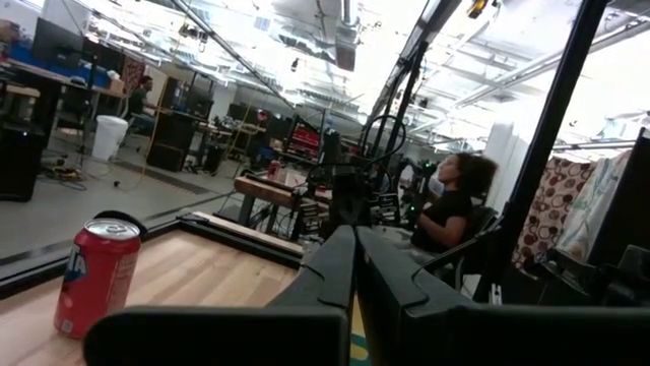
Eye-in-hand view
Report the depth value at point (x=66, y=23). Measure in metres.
3.765 m
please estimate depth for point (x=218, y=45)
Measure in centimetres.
535.7 cm
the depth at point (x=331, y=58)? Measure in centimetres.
525.2 cm
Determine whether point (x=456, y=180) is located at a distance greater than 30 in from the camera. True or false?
True
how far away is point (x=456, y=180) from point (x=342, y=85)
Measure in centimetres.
362.0 cm
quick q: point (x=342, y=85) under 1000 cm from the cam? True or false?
True
